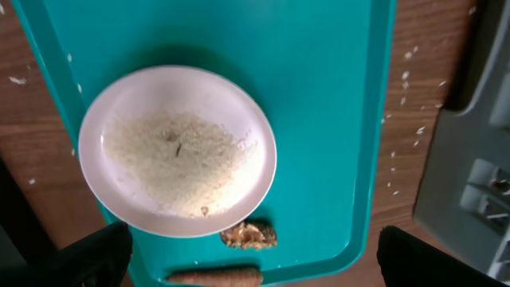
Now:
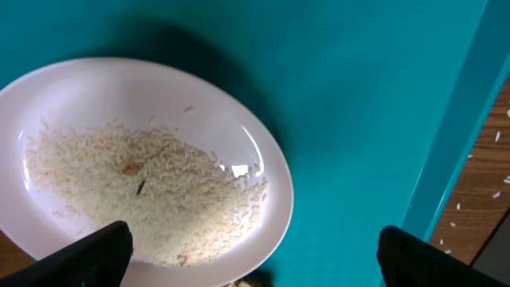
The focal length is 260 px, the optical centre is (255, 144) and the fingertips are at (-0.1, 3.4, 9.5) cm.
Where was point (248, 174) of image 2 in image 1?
[246, 137]
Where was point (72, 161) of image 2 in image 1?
[134, 137]
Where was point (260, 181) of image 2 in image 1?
[254, 142]
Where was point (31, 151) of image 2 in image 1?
[107, 134]
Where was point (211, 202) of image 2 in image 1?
[223, 160]
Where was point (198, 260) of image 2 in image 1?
[216, 211]
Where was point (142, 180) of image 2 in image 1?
[179, 145]
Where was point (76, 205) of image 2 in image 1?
[133, 171]
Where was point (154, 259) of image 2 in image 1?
[185, 212]
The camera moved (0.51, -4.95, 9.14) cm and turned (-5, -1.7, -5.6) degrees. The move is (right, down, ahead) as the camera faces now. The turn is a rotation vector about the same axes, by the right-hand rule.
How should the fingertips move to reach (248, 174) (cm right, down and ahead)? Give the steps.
Same point in image 1: (246, 137)
Lens distortion: small
Corrected for the turn = (246, 137) rotated by (5, 1.7, 5.6) degrees = (256, 114)
Parallax in y = 114 - 174 = -60 px
Pixels from centre = 114 - 144 = -30 px
Depth = (focal length * move down - pixels from centre * move ahead) / parallax = (260 * (-4.95) - (-30) * 9.14) / (-60) = (-1287 - (-274.2)) / (-60) = -1012.8 / (-60) = 16.9 cm
Right of the camera = (x - centre x) * depth / focal length = (248 - 255) * 16.9 / 260 = -0.5 cm
Down from the camera = (y - centre y) * depth / focal length = (174 - 144) * 16.9 / 260 = 1.9 cm
Offset = (right, down, depth) - fingertips = (-0.5, 1.9, 16.9) - (-0.1, 3.4, 9.5) = (-0.4, -1.5, 7.4) cm
Between the fingers? no
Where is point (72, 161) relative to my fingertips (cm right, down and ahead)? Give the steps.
Same point in image 1: (134, 137)
Lens distortion: small
Corrected for the turn = (134, 137) rotated by (5, 1.7, 5.6) degrees = (145, 103)
Parallax in x = 145 - 72 = 73 px
Pixels from centre = 145 - 255 = -110 px
Depth = (focal length * move right - pixels from centre * move ahead) / parallax = (260 * 0.51 - (-110) * 9.14) / 73 = (132.6 - (-1005.4)) / 73 = 1138 / 73 = 15.6 cm
Right of the camera = (x - centre x) * depth / focal length = (72 - 255) * 15.6 / 260 = -11.0 cm
Down from the camera = (y - centre y) * depth / focal length = (161 - 144) * 15.6 / 260 = 1.0 cm
Offset = (right, down, depth) - fingertips = (-11.0, 1.0, 15.6) - (-0.1, 3.4, 9.5) = (-10.9, -2.4, 6.1) cm
Between the fingers? no
